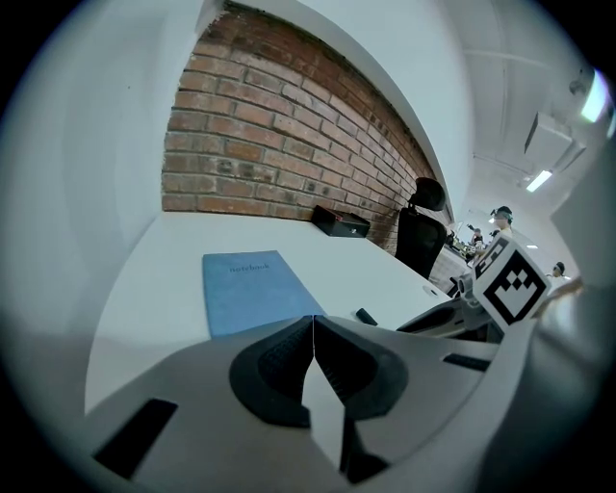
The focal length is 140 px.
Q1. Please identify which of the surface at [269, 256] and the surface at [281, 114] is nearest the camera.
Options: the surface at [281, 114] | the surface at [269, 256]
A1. the surface at [269, 256]

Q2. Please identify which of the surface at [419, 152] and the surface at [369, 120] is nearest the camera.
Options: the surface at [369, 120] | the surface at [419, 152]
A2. the surface at [369, 120]

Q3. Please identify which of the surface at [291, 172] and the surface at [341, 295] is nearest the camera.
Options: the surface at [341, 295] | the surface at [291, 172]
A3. the surface at [341, 295]

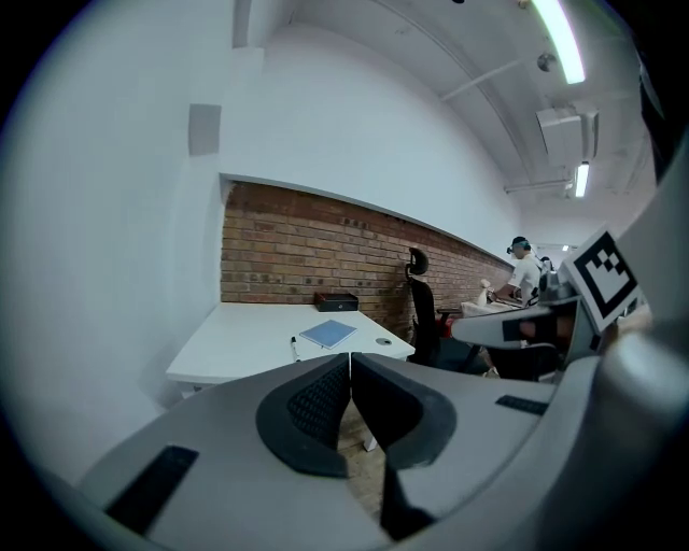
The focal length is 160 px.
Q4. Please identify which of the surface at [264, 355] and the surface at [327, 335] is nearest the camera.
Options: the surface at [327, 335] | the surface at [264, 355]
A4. the surface at [264, 355]

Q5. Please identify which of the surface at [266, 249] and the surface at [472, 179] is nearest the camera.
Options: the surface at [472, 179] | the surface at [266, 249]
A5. the surface at [266, 249]

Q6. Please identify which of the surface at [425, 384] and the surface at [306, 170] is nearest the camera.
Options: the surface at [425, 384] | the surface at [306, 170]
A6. the surface at [425, 384]

